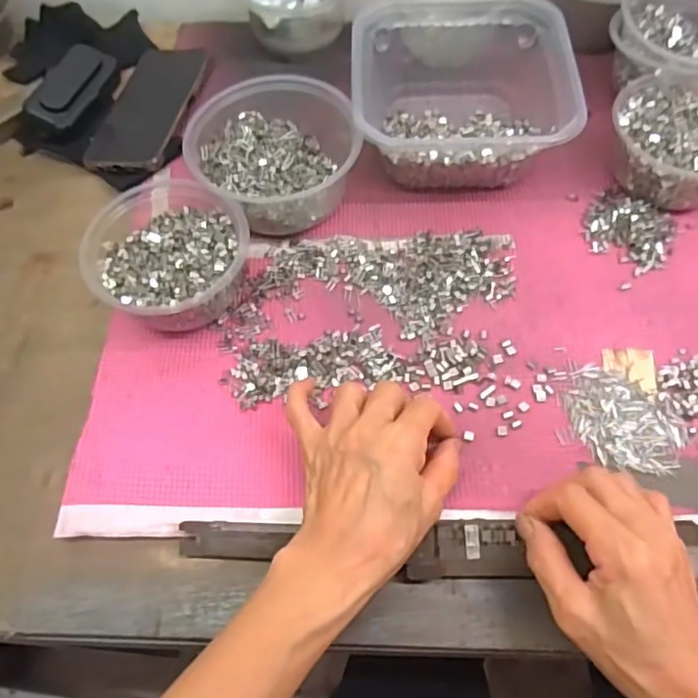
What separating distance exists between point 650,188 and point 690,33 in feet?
0.57

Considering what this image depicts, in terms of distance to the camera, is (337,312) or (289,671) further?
(337,312)

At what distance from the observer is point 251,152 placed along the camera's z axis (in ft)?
1.57

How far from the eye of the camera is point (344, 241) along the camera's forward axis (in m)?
0.48

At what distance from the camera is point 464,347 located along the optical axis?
435 mm

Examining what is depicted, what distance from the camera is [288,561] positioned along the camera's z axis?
0.32 metres

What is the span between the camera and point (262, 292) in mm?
464

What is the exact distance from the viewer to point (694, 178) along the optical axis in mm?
446

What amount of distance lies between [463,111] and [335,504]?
0.40 m

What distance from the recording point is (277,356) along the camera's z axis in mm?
436

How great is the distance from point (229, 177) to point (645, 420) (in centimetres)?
34.9

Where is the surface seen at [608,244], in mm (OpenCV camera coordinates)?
(205, -82, 472)

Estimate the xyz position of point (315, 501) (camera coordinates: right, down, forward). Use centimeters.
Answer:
(-1.9, 8.6, 33.9)

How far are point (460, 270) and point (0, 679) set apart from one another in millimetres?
998

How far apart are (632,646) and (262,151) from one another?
0.41 meters

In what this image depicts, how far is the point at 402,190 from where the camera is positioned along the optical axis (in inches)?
19.90

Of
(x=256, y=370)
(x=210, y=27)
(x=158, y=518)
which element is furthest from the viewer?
(x=210, y=27)

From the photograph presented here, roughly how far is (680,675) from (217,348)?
0.34 m

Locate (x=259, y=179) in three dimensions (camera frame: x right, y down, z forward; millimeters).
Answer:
(-70, -134, 472)

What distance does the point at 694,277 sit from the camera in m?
0.46

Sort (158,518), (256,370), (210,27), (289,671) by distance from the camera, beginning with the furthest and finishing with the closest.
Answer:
(210,27)
(256,370)
(158,518)
(289,671)

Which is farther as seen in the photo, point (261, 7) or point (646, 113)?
point (261, 7)

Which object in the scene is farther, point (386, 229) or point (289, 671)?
point (386, 229)
